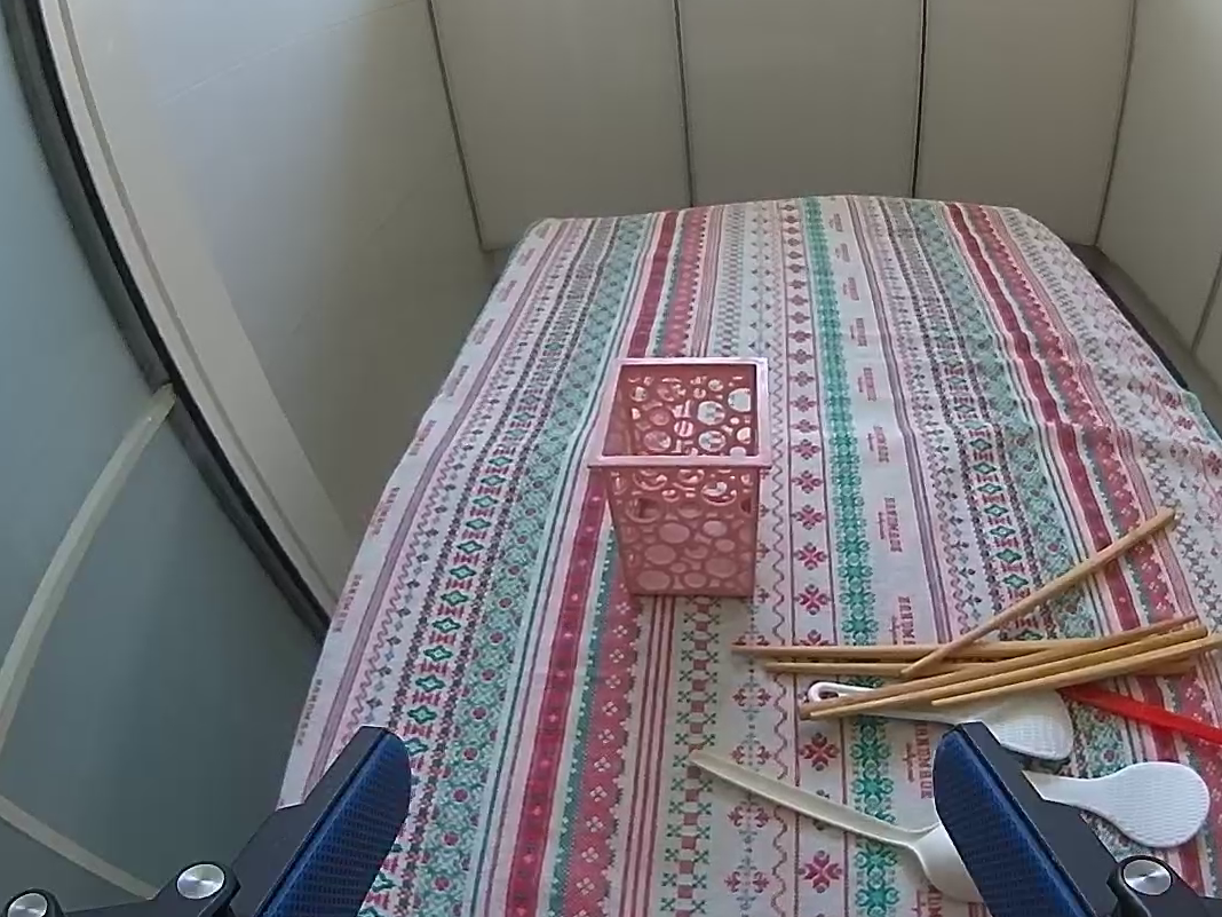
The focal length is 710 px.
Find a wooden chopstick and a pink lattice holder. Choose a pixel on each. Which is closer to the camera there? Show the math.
Wooden chopstick: at (1150, 526), depth ≈ 37.2 cm
Pink lattice holder: at (680, 464), depth ≈ 29.4 cm
Compare the depths: 29.4 < 37.2
Closer to the camera: pink lattice holder
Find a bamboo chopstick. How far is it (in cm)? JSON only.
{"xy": [1061, 655], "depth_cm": 32.0}
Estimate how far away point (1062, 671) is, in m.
0.313
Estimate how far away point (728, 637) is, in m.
0.354
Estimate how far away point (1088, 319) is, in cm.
53.7
